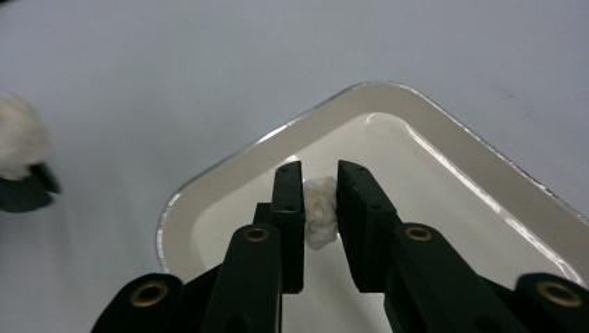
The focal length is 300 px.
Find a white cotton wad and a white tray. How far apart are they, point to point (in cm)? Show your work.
White cotton wad: at (25, 143), depth ≈ 9.0 cm
White tray: at (457, 190), depth ≈ 14.3 cm
Difference across the image ≈ 16.0 cm
Depth difference = 14.3 − 9.0 = 5.3 cm
Distance = √(difference across the image² + depth difference²) = √(16.0² + 5.3²) = 16.9 cm
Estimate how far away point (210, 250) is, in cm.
14.5
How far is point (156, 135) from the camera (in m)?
0.19
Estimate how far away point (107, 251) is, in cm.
15.5
